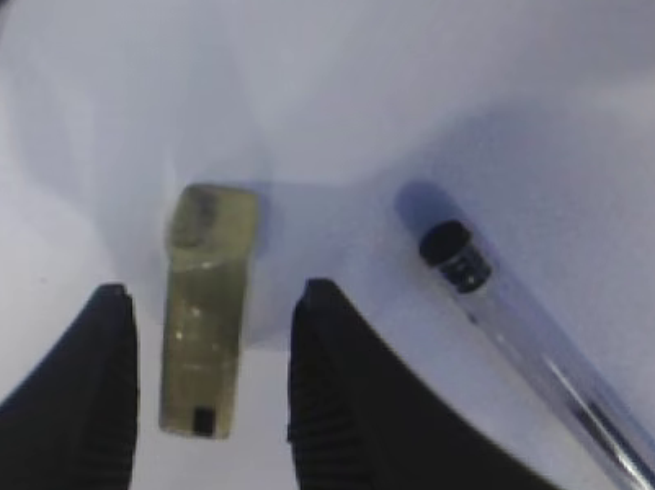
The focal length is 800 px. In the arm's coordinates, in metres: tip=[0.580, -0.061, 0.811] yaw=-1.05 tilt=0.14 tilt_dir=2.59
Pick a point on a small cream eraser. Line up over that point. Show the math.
Small cream eraser: pixel (209, 316)
Spot straight below the gripper: (207, 305)
Gap right in the image ≈ 0.001 m
Gap up in the image ≈ 0.003 m
Image right, in the arm's axes = (cos(yaw), sin(yaw)) = (cos(-1.05), sin(-1.05)) = (0.498, -0.867)
Image up, in the arm's axes = (-sin(yaw), cos(yaw)) = (0.867, 0.498)
Move = gap right × image right + gap up × image up = 0.001 × (0.498, -0.867) + 0.003 × (0.867, 0.498) = (0.003, 0.001) m
Target = tip + move = (0.580, -0.061) + (0.003, 0.001) = (0.583, -0.060) m
Length of the move = √(0.003² + 0.001²) = 0.003 m
Already lined up (within 0.02 m)? 0.003 < 0.02, so yes
